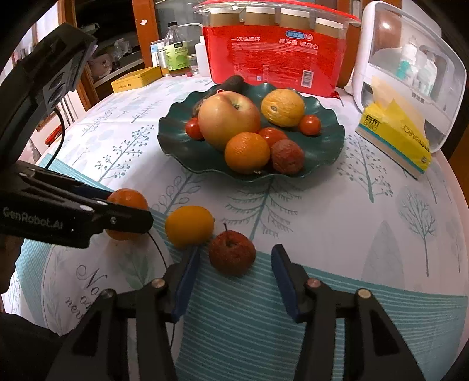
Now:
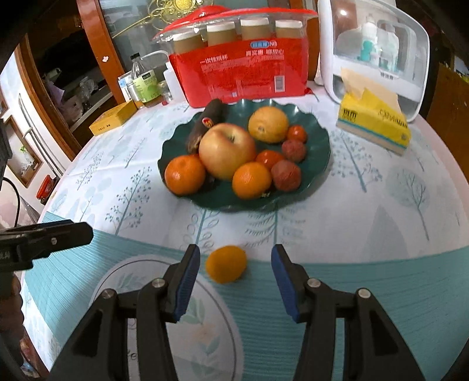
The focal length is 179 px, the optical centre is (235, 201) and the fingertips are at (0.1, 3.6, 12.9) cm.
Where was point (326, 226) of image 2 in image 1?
[321, 225]
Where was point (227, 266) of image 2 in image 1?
[186, 229]
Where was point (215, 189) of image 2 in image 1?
[206, 154]
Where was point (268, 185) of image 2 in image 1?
[264, 162]
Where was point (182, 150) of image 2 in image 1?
[187, 113]
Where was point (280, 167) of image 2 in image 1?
[282, 144]
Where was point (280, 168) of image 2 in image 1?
[282, 144]
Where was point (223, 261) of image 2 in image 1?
[184, 222]
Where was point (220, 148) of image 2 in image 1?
[221, 111]
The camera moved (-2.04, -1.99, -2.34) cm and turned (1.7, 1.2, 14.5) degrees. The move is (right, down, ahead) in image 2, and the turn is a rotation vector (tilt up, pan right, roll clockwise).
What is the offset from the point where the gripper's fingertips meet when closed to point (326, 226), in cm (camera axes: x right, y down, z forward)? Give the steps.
Same point in image 1: (321, 225)
Lens distortion: too large to triangulate
Estimated depth ≈ 16.7 cm
Right of the camera ≈ 9.5 cm
Down from the camera ≈ 2.5 cm
Offset = (right, down, depth) - fingertips = (9.5, 2.5, 16.7) - (0.1, 3.6, 12.9) = (9.4, -1.1, 3.8) cm
If I closed now, would that point be between the fingertips? no
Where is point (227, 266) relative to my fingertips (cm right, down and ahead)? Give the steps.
Same point in image 1: (186, 229)
Lens distortion: small
Corrected for the turn = (186, 229) rotated by (-1.7, -1.2, -14.5) degrees = (191, 247)
Parallax in x = 191 - 227 = -36 px
Pixels from centre = 191 - 235 = -44 px
Depth = (focal length * move right - pixels from centre * move ahead) / parallax = (179 * (-2.04) - (-44) * (-2.34)) / (-36) = (-365.16 - 102.96) / (-36) = -468.12 / (-36) = 13.0 cm
Right of the camera ≈ -0.6 cm
Down from the camera ≈ 5.0 cm
Offset = (right, down, depth) - fingertips = (-0.6, 5.0, 13.0) - (0.1, 3.6, 12.9) = (-0.7, 1.4, 0.1) cm
If I closed now, would that point be between the fingertips? maybe
